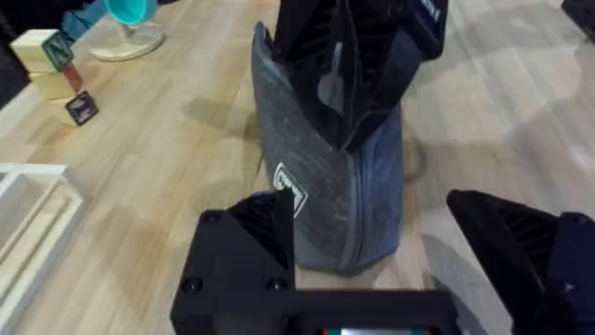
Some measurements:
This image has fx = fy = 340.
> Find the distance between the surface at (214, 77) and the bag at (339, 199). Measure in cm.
Roughly 28.1 centimeters.
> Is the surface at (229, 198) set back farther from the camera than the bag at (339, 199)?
Yes.
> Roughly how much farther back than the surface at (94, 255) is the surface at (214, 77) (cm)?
Roughly 15.8 centimeters.
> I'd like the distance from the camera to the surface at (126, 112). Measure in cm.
Maybe 37.3 centimeters.
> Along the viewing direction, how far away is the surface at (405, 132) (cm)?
It's 32.8 centimeters away.
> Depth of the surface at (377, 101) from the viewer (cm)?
About 15.4 centimeters.
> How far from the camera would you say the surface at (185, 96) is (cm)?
38.8 centimeters.
